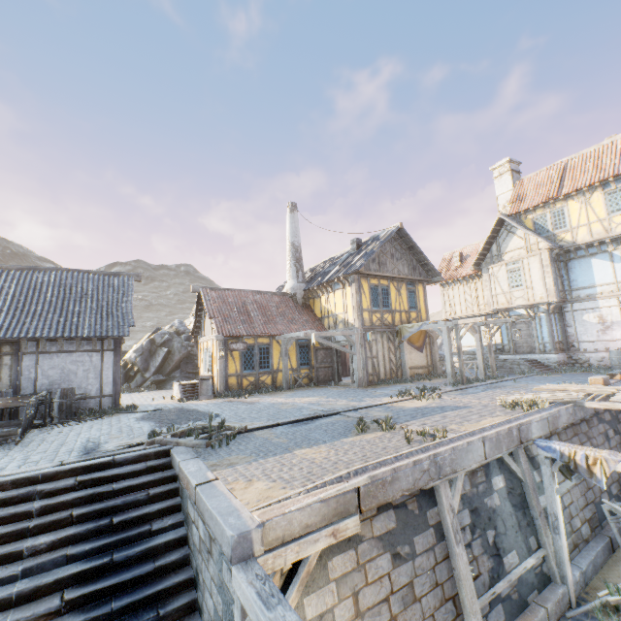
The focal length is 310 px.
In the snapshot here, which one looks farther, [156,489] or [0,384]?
[0,384]

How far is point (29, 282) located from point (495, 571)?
16.9 m

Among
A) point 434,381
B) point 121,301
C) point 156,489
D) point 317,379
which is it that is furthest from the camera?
point 317,379

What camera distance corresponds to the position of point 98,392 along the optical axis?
12203 mm

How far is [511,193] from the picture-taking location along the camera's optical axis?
2122 cm

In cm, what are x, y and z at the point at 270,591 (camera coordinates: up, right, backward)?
(-263, -38, -290)

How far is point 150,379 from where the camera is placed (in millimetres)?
21047

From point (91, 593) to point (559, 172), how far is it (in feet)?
87.6

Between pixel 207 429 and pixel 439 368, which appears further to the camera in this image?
pixel 439 368

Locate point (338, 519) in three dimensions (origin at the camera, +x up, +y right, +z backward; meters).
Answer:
(-2.75, 0.36, -4.09)

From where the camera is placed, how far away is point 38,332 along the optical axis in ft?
35.8

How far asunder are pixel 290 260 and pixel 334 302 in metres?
4.64

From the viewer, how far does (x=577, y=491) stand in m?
7.73

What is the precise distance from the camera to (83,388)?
1198cm

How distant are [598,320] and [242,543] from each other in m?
21.5

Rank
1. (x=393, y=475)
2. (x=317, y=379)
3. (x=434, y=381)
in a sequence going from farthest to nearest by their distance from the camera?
(x=317, y=379), (x=434, y=381), (x=393, y=475)

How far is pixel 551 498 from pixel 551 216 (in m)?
17.9

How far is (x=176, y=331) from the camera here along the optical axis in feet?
78.5

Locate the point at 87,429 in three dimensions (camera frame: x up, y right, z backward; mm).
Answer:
(-3559, -6668, -9297)

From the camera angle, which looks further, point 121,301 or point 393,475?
point 121,301

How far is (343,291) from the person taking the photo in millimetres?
17391

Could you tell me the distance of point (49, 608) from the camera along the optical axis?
417cm

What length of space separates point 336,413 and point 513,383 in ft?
30.6
